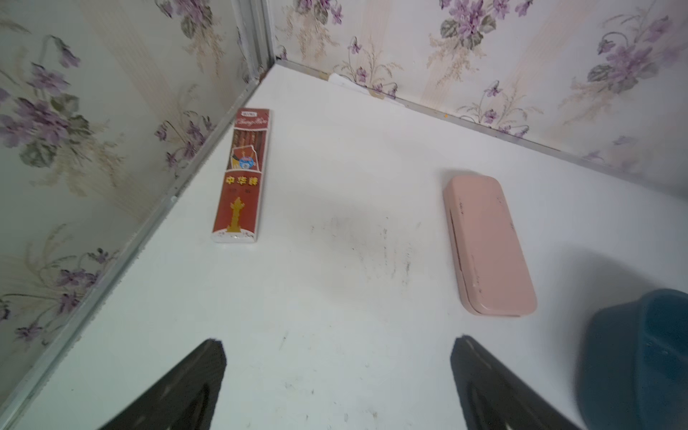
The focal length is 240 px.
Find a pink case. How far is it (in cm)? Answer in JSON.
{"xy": [488, 244], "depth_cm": 28.1}
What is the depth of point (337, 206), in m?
0.32
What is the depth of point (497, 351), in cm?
25.9
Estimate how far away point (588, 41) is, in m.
0.31
